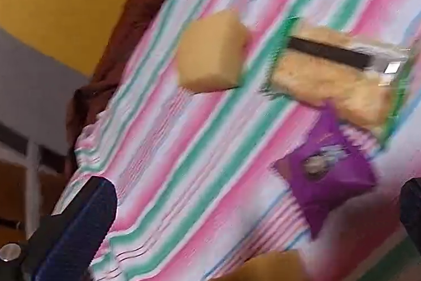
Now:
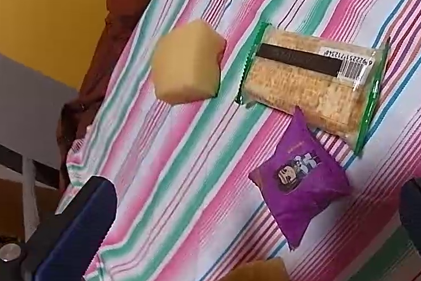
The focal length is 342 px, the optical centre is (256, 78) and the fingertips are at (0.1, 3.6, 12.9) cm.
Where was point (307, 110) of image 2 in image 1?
[335, 103]
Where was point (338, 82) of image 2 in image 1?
[367, 77]
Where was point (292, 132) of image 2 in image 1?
[321, 123]
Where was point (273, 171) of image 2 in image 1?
[299, 161]
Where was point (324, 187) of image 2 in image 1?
[352, 178]
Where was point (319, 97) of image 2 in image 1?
[348, 90]
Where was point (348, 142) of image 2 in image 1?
[375, 135]
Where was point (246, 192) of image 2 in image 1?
[266, 183]
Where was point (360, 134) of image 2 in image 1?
[388, 129]
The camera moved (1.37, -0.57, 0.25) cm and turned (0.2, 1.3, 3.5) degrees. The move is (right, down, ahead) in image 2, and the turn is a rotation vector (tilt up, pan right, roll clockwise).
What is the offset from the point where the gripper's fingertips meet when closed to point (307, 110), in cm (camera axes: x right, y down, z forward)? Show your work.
Match in image 1: (335, 103)
Lens distortion: too large to triangulate
Depth by eye: about 18.7 cm
Right of the camera = (x - centre x) * depth / focal length = (307 - 256) * 18.7 / 342 = 2.8 cm
Down from the camera = (y - centre y) * depth / focal length = (110 - 78) * 18.7 / 342 = 1.7 cm
Offset = (right, down, depth) - fingertips = (2.8, 1.7, 18.7) - (0.1, 3.6, 12.9) = (2.7, -1.9, 5.8) cm
Is that point where the fingertips would close? no
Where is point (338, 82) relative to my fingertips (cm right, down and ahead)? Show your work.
Match in image 1: (367, 77)
Lens distortion: too large to triangulate
Depth by eye: about 17.6 cm
Right of the camera = (x - centre x) * depth / focal length = (338 - 256) * 17.6 / 342 = 4.2 cm
Down from the camera = (y - centre y) * depth / focal length = (82 - 78) * 17.6 / 342 = 0.2 cm
Offset = (right, down, depth) - fingertips = (4.2, 0.2, 17.6) - (0.1, 3.6, 12.9) = (4.1, -3.4, 4.7) cm
Is that point where the fingertips would close? no
